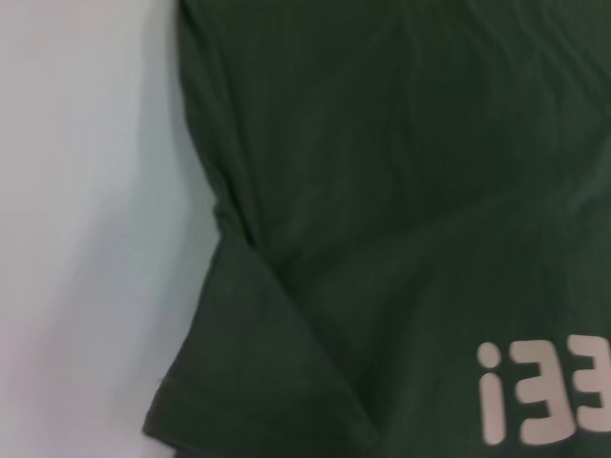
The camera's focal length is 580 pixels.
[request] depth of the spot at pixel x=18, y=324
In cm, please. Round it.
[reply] Around 24cm.
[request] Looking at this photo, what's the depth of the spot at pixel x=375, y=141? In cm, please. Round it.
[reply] Around 34cm.
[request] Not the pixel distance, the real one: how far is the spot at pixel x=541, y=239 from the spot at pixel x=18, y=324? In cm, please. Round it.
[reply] Around 29cm.
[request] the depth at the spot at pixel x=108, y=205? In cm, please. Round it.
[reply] Around 27cm.
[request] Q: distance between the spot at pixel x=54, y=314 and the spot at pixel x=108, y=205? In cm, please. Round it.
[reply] Around 5cm.
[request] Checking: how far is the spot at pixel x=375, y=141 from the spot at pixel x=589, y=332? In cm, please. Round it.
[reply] Around 17cm.
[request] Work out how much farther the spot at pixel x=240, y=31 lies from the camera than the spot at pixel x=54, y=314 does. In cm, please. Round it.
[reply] Around 8cm.
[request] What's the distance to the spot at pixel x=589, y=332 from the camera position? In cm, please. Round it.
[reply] Around 35cm.
